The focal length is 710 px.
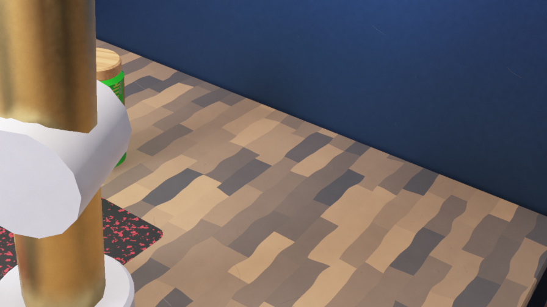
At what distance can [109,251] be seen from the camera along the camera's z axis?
71.9cm

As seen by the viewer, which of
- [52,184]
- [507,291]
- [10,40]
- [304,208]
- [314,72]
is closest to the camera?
[10,40]

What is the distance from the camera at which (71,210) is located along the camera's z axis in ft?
1.652

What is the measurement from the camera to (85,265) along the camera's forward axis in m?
0.574

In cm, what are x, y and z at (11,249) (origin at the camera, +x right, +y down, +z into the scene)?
(-26.0, 9.5, 70.8)

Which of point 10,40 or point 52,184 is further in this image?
point 52,184

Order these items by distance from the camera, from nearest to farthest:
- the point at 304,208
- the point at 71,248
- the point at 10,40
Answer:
the point at 10,40, the point at 71,248, the point at 304,208

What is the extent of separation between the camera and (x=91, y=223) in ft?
1.839

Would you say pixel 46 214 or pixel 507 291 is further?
pixel 507 291

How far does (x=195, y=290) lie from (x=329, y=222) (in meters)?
0.183

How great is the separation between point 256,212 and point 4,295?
0.941ft

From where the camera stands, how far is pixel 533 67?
778 mm

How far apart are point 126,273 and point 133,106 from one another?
37.7 cm

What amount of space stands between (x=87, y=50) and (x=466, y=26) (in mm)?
473

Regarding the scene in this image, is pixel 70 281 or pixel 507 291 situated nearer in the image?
pixel 70 281

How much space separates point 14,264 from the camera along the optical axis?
2.267 ft

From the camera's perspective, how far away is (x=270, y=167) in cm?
87.4

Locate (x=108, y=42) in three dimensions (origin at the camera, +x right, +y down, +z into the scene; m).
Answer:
(-0.264, -0.178, 1.143)

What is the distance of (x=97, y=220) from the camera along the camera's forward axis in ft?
1.864

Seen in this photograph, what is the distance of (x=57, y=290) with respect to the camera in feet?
1.881

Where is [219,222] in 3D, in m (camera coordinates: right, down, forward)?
(-0.059, 0.075, 0.775)

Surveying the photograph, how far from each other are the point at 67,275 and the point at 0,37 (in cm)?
20.2

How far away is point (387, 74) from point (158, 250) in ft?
1.182
